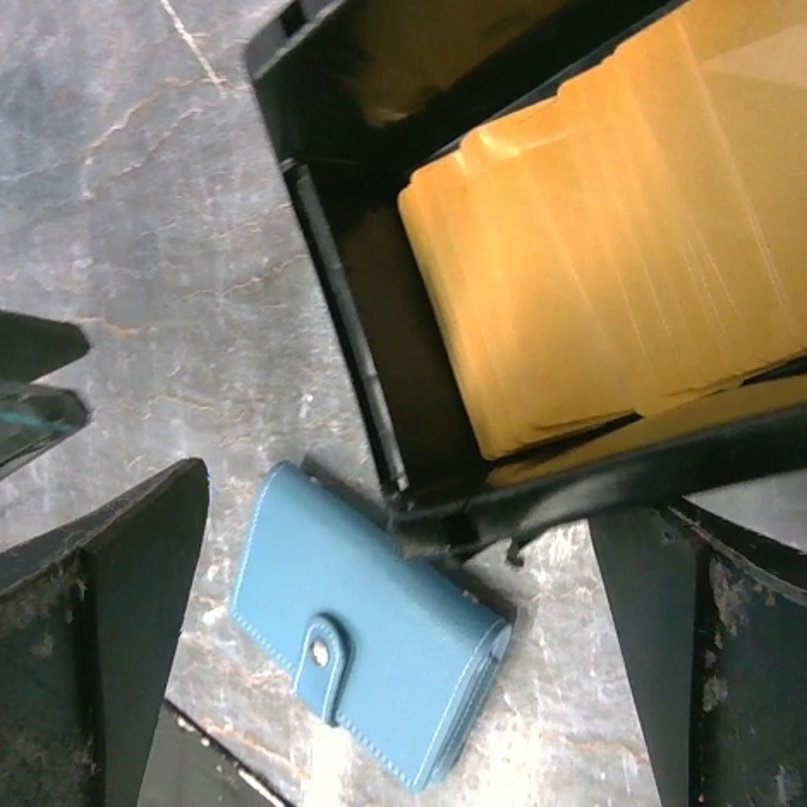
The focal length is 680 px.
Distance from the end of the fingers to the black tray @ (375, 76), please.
9.8 cm

